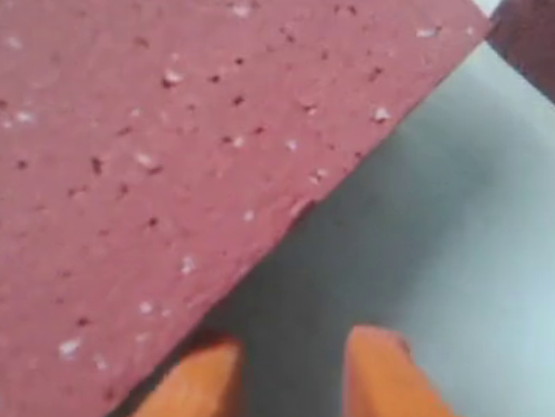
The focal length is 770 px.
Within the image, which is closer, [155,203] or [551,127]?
[155,203]

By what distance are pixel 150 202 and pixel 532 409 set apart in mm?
104

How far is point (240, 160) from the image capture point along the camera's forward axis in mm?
112

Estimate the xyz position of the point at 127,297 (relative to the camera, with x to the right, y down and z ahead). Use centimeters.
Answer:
(-2.1, 1.2, 10.8)

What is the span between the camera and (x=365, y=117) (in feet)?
0.37

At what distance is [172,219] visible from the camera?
110mm

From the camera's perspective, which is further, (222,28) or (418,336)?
(418,336)

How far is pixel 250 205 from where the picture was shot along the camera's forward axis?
0.364ft

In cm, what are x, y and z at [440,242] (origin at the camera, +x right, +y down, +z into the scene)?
(3.7, 0.8, 17.3)

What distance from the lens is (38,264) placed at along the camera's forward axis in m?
0.11

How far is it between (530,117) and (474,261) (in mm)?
36

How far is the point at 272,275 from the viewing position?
0.569 ft

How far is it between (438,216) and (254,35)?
7.6 cm

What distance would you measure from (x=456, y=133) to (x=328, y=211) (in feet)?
0.11

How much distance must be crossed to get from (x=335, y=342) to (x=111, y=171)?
0.08 m

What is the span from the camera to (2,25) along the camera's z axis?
11.2 centimetres

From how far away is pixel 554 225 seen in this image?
172mm

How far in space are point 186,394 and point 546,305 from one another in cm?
10.4

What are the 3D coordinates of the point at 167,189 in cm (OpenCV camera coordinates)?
(-1.6, -0.3, 11.1)

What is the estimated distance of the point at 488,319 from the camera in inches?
6.72

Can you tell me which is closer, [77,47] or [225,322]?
[77,47]
